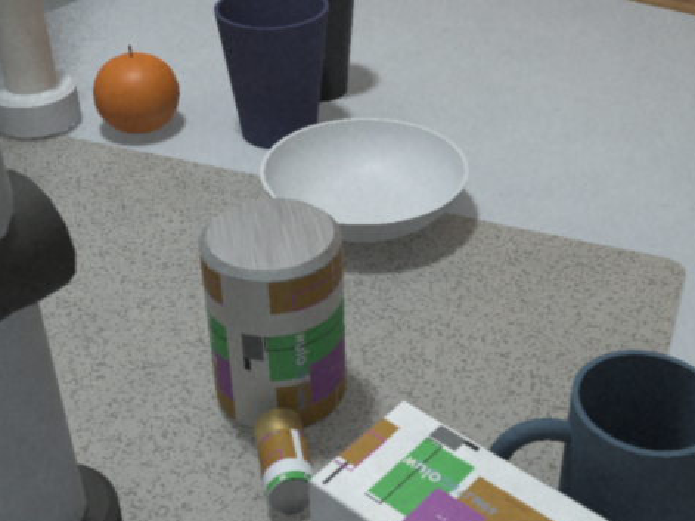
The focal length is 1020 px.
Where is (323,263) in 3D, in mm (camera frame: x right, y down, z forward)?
(-12, 1, 510)

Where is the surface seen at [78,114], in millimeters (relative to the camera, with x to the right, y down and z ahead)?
(-224, -122, 858)

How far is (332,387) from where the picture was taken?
1.841 ft

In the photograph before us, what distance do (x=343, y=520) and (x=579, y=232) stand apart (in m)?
0.355

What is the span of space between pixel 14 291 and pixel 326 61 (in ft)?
1.713

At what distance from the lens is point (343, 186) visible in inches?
30.05

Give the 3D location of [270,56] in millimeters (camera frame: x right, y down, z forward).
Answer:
(-57, -153, 763)

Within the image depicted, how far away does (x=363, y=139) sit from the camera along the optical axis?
30.67 inches

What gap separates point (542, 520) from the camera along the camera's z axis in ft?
1.360

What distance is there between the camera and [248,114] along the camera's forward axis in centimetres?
80.7

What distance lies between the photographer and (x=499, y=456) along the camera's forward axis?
0.454 meters

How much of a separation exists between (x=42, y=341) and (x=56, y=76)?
492 mm

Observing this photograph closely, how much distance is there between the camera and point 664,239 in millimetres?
709

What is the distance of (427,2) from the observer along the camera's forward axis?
1.072 meters

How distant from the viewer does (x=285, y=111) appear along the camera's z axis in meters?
0.798
